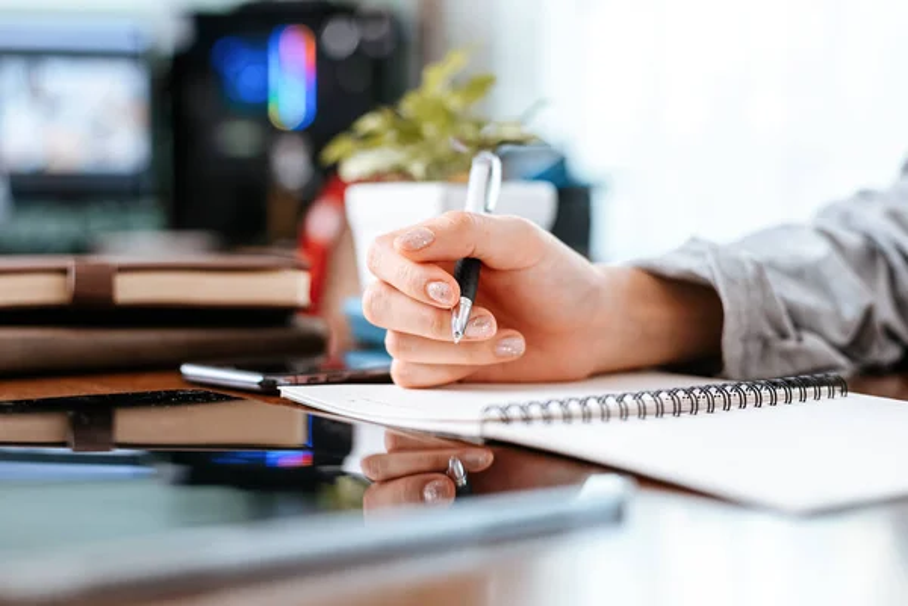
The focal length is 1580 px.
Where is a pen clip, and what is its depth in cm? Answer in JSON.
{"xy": [483, 182], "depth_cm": 93.9}
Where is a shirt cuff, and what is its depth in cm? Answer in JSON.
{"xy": [740, 308], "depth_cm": 94.5}
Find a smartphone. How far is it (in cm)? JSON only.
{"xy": [289, 371], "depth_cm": 89.5}
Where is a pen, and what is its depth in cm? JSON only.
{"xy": [475, 205], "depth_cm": 93.3}
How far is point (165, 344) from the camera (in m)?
0.987
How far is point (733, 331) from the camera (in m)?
0.942
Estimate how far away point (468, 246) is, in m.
0.834
